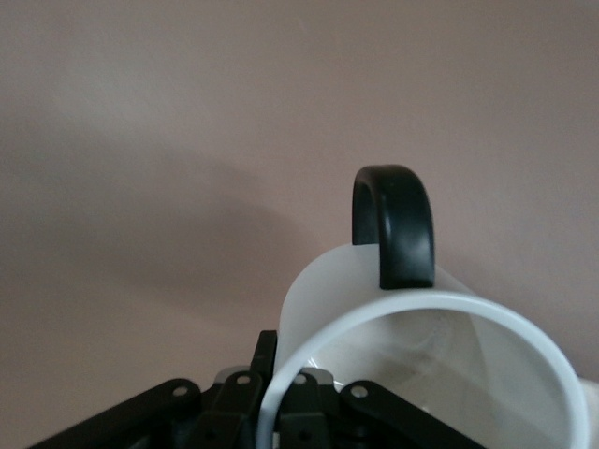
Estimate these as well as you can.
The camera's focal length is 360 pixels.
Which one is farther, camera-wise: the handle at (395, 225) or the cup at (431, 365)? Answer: the cup
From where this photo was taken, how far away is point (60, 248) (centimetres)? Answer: 31.8 cm
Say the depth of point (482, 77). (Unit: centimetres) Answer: 31.3 cm
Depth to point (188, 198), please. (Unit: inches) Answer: 12.5 in
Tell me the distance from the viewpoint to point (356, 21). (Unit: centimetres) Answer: 30.6 cm
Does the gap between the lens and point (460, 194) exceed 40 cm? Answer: no
